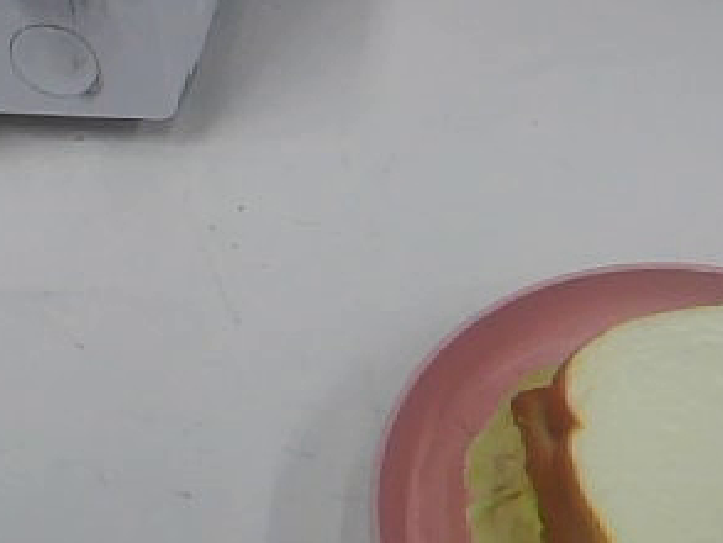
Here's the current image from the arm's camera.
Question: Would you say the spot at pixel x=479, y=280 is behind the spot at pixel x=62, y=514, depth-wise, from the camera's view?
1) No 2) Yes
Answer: 2) Yes

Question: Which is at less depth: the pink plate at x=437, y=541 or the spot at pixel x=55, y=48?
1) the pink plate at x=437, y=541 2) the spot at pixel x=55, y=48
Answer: 1) the pink plate at x=437, y=541

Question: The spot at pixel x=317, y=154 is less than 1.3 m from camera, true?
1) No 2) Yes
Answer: 2) Yes

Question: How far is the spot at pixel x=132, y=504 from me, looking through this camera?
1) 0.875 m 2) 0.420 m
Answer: 2) 0.420 m

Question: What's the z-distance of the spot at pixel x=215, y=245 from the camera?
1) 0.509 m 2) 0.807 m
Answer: 1) 0.509 m

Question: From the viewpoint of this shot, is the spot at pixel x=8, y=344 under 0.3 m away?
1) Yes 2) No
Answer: 2) No

